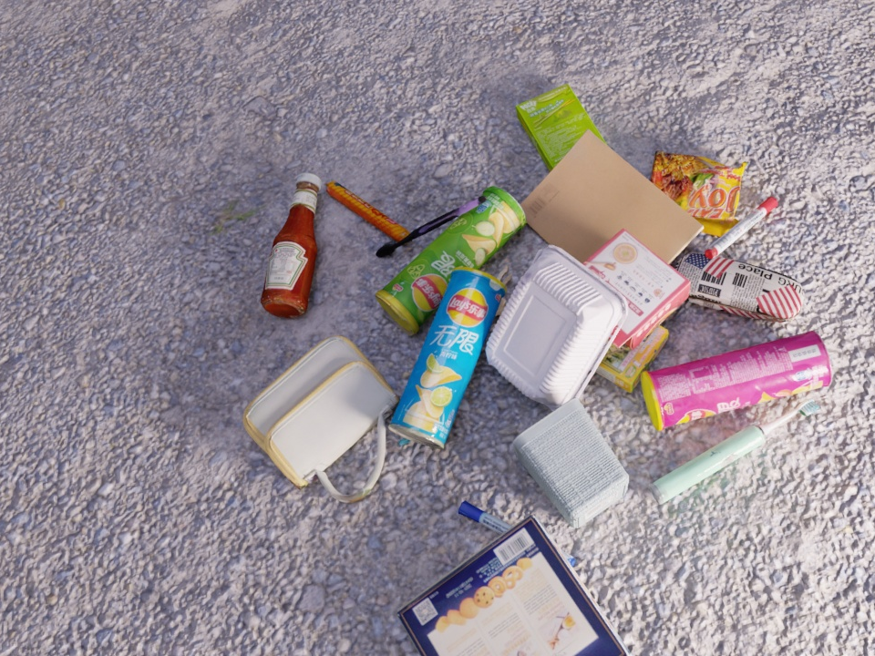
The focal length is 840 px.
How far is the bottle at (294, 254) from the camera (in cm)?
111.4
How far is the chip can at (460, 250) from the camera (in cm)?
107.8
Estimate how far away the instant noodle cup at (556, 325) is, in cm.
97.6
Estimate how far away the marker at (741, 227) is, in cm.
107.6
